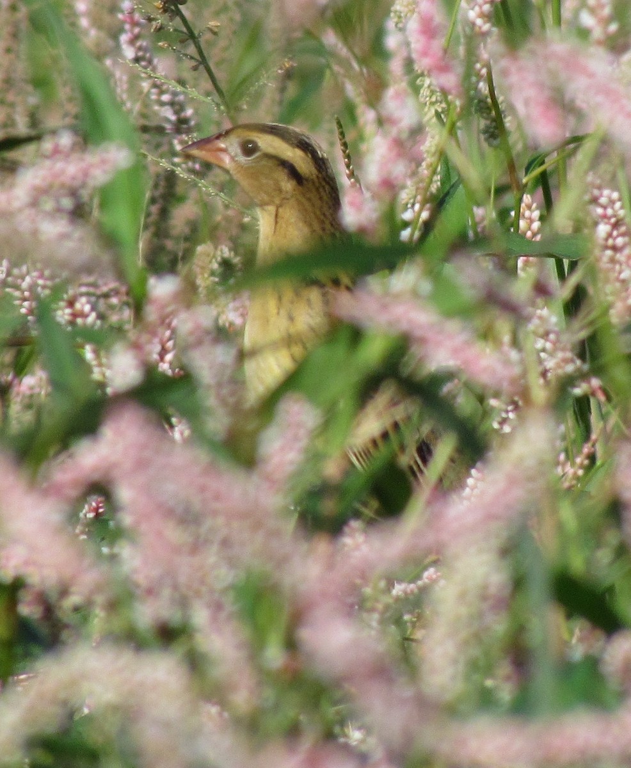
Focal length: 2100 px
[INFO] the pink blossom cluster at column 431, row 337 span (centimeters): 3.9
[INFO] the thin stem at column 505, row 146 width across (centimeters): 0.2
[INFO] the pink blossom cluster at column 431, row 337 width across (centimeters): 0.9
[INFO] est. distance the pink blossom cluster at column 431, row 337 to the green leaf at column 330, row 262 (centimeters): 3.2
